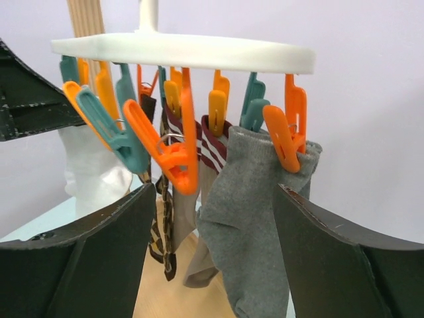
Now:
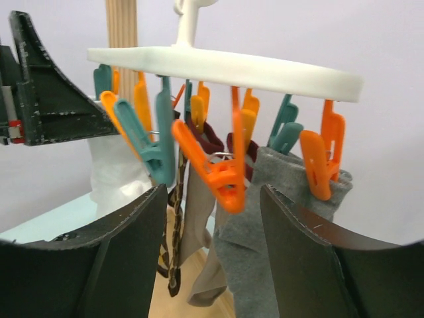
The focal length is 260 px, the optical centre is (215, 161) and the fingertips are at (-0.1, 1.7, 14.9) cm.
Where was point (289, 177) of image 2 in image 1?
[259, 153]
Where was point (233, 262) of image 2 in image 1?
[217, 240]
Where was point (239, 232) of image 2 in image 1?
[218, 211]
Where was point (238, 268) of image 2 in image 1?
[222, 246]
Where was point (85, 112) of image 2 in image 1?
[55, 102]
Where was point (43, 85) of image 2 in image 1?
[6, 77]
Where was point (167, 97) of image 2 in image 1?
[129, 84]
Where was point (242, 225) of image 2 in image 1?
[220, 204]
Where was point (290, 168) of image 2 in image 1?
[260, 144]
